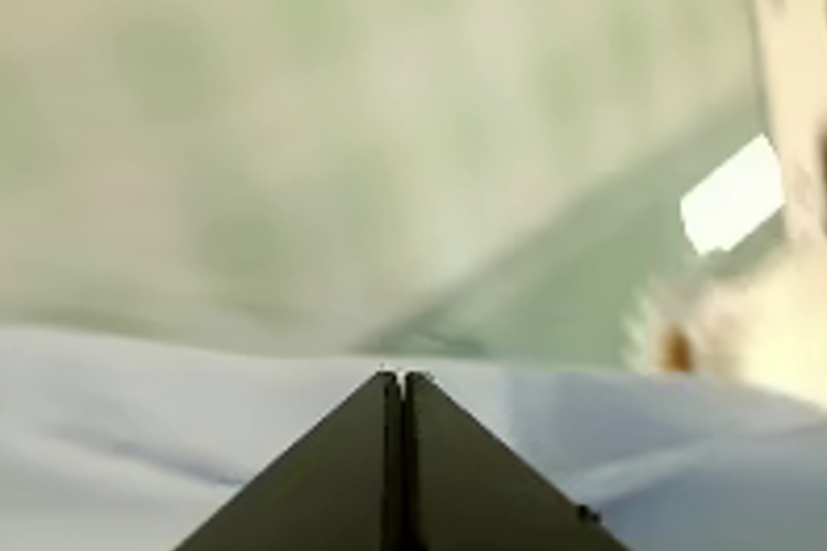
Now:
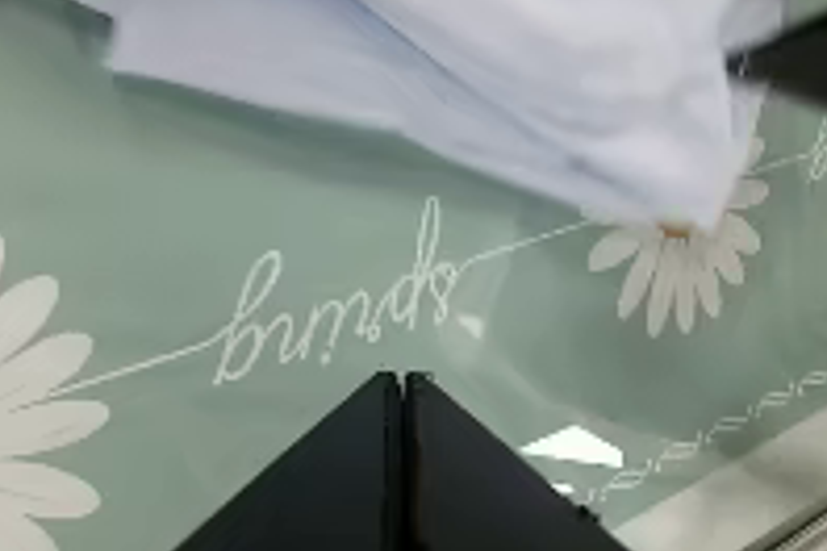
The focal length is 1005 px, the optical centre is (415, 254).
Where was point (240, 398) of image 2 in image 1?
out of view
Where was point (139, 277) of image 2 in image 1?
out of view
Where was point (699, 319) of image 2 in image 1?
out of view
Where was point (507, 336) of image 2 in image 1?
out of view
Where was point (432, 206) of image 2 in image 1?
out of view
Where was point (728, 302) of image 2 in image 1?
out of view
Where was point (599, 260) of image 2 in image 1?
out of view
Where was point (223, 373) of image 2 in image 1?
out of view
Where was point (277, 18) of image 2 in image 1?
out of view
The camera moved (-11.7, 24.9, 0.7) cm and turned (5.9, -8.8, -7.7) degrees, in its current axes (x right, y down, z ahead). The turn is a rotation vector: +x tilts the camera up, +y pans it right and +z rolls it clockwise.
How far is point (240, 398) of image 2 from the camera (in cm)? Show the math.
In image 1: out of view, so can't triangulate
Estimated depth ≈ 31.0 cm
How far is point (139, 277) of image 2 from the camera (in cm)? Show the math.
In image 1: out of view, so can't triangulate
Estimated depth ≈ 28.9 cm
